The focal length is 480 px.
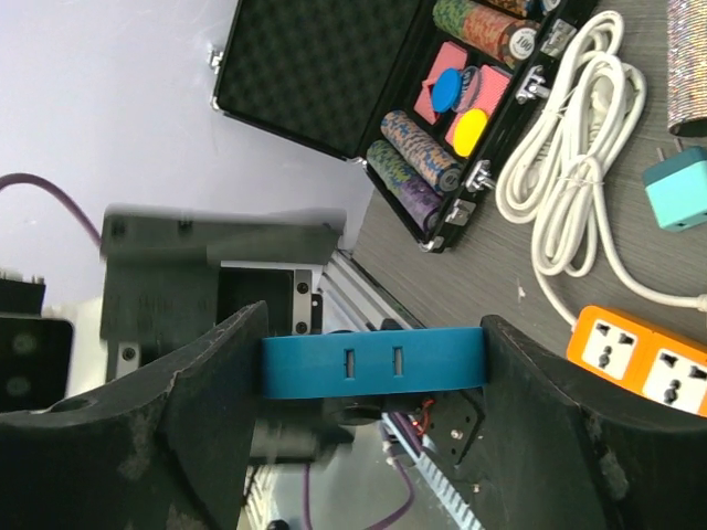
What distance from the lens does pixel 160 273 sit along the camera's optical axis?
0.218 metres

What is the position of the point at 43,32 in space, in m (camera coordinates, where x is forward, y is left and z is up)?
(0.538, 0.335, 0.252)

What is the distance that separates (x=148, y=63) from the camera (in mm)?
586

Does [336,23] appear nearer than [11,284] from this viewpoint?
No

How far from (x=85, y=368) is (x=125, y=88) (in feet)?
1.534

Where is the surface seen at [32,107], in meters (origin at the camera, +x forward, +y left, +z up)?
(0.561, 0.362, 0.178)

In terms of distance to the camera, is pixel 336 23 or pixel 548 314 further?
pixel 336 23

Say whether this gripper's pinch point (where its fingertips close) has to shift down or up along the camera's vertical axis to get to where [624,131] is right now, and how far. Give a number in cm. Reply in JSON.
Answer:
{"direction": "up", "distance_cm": 11.9}

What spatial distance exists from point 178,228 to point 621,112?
32.3 cm

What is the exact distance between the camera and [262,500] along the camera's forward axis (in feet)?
2.960

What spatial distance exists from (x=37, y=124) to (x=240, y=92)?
0.231m

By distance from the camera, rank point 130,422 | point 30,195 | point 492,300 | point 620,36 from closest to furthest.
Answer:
1. point 130,422
2. point 620,36
3. point 492,300
4. point 30,195

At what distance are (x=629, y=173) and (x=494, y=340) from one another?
31.1cm

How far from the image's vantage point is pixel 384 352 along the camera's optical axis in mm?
132

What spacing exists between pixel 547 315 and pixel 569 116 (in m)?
0.168

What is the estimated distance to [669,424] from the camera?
0.193 ft

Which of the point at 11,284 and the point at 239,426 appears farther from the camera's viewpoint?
the point at 11,284

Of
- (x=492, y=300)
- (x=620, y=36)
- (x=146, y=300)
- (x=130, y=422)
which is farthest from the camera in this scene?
(x=492, y=300)

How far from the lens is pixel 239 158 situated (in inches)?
26.39

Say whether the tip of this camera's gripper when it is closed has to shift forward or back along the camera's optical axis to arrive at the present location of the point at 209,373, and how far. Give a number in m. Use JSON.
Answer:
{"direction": "back", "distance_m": 0.050}

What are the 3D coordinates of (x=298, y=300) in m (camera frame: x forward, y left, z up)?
(0.238, 0.027, -0.018)

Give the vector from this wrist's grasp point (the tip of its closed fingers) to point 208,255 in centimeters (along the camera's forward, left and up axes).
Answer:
(5.3, 6.7, 2.1)

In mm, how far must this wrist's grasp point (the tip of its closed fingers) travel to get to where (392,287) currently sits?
480

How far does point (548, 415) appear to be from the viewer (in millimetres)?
80

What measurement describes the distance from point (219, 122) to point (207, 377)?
0.601m

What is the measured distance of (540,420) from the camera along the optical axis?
8.4 centimetres

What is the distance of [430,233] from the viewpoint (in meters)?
0.508
